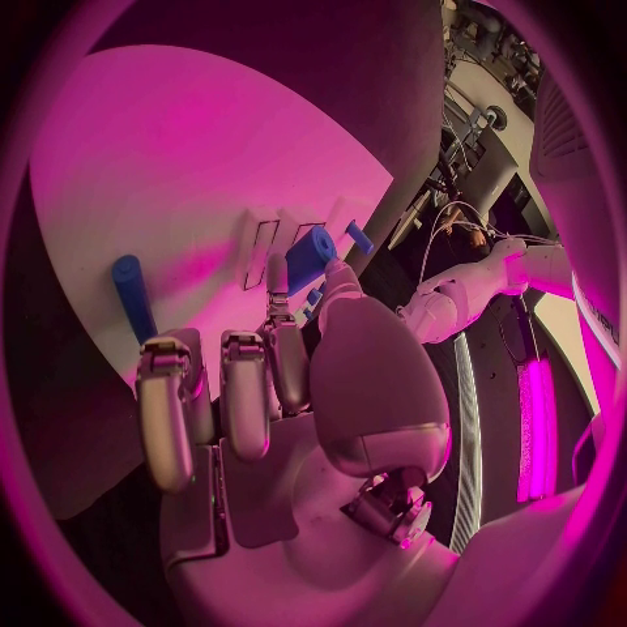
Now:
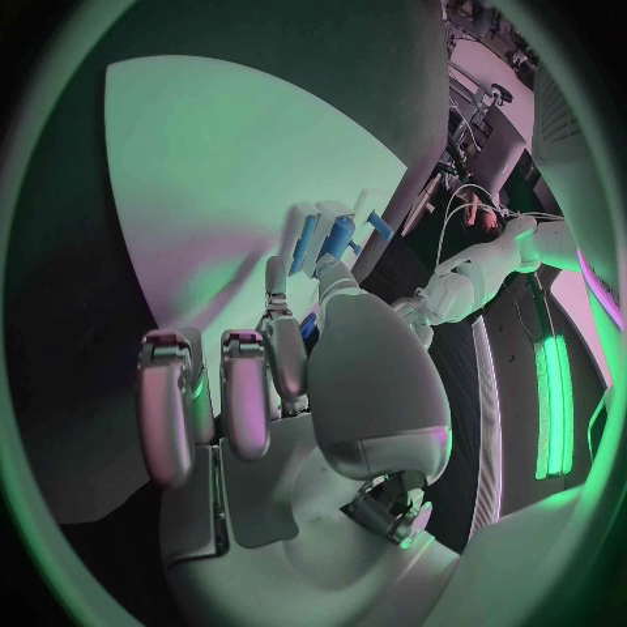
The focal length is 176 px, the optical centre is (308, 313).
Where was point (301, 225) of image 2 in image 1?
[253, 231]
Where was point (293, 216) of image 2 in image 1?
[245, 221]
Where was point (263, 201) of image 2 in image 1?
[205, 204]
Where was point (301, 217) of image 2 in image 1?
[253, 223]
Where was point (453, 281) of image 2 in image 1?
[435, 301]
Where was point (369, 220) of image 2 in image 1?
[347, 231]
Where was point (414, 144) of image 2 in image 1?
[402, 154]
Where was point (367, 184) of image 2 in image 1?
[345, 191]
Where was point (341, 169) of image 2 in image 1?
[310, 170]
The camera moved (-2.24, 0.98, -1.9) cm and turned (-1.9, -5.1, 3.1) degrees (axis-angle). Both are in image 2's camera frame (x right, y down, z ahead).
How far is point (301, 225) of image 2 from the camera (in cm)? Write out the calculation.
Match in image 1: (253, 231)
Lens distortion: too large to triangulate
Depth by eye ≈ 12.7 cm
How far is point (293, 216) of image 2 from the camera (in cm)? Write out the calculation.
Match in image 1: (245, 221)
Lens distortion: too large to triangulate
Depth by eye ≈ 12.9 cm
